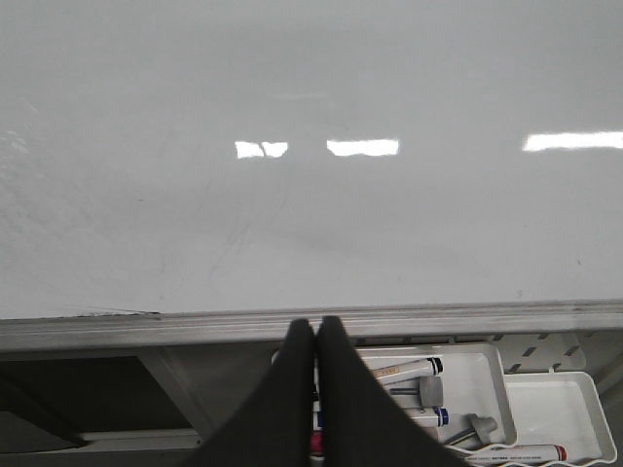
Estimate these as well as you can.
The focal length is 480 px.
Horizontal alignment with the small white tray at (472,375) requires moving which way, left or right?
=> Right
Suppose you drive the end effector forward by 40 centimeters. Would you still come up short of the small white tray at (472,375)?
=> No
Give the vertical distance between the gripper's pointing direction and the small white tray at (472,375) in the hand-mounted camera view. I need it in centimeters. A rough figure will do.
=> Down by 20 centimeters
